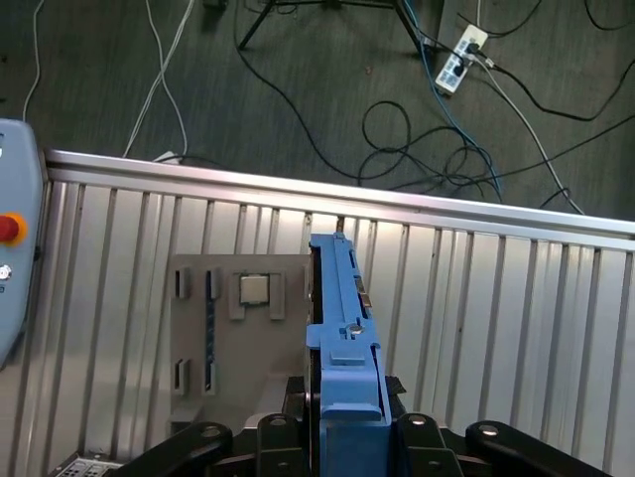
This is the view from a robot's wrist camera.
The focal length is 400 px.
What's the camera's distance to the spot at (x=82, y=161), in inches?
18.9 inches
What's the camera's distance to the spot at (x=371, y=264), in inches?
19.0 inches
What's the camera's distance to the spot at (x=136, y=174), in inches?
19.0 inches
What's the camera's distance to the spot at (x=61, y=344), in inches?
18.7 inches
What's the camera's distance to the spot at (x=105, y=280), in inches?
18.8 inches
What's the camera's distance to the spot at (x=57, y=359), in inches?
18.7 inches
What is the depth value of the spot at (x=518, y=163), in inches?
52.8 inches
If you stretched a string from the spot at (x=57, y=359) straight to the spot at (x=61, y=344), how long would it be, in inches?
0.7 inches
